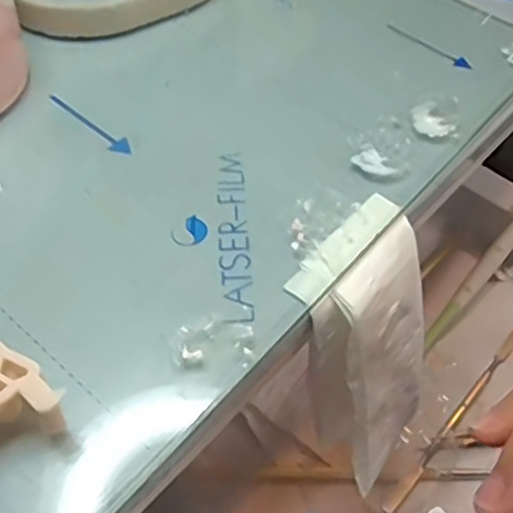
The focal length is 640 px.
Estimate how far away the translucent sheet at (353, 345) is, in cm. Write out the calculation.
Edges: (378, 194), (363, 495)
Physical span ~ 12.0 cm
Span in the image = sqrt((378 - 363)**2 + (495 - 194)**2) = 301 px
Depth = focal length * physical span / span in the image = 640 * 12.0 / 301 = 25.5 cm
